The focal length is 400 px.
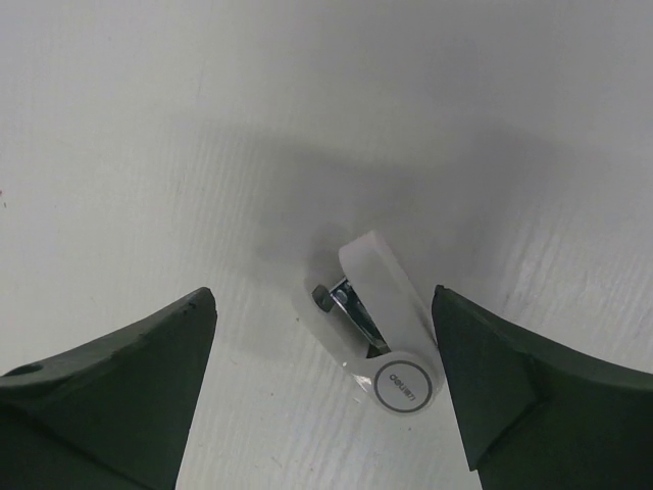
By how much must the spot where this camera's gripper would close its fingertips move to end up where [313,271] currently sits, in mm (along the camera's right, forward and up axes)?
(-5, 22, 8)

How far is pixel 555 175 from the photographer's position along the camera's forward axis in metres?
0.14

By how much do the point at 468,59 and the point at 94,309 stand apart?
20.8cm

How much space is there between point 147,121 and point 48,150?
0.06 meters

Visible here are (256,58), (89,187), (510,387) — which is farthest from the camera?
(89,187)

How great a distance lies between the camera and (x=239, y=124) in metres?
0.17

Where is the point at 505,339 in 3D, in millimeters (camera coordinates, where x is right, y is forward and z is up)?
(42, 94, -22)

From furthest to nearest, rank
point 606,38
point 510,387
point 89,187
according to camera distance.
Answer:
point 89,187, point 606,38, point 510,387

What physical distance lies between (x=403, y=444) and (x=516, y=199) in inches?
4.60

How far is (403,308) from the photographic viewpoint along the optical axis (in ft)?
0.46

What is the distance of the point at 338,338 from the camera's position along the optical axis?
0.17m

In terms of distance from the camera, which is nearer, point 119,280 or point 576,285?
point 576,285

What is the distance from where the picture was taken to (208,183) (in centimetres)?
17.4

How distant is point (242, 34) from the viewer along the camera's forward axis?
157 mm

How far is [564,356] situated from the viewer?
0.273 ft

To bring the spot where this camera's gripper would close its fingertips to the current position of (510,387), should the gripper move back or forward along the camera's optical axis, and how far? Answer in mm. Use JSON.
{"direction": "back", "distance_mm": 62}

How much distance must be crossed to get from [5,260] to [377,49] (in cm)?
21.8

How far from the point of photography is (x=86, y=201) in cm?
19.2

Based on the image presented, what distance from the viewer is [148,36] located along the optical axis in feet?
0.55

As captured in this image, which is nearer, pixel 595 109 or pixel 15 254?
pixel 595 109

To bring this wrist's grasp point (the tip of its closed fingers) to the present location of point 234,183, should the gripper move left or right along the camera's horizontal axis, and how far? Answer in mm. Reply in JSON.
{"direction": "left", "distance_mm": 39}

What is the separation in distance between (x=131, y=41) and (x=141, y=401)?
6.01 inches

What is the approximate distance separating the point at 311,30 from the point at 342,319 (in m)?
0.12

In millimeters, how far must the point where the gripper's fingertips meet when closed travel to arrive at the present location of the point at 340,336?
32

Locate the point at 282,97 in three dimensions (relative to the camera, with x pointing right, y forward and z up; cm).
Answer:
(-1.8, 15.9, 6.0)

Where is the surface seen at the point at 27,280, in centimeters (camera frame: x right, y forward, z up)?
(-16.2, 21.1, -1.7)
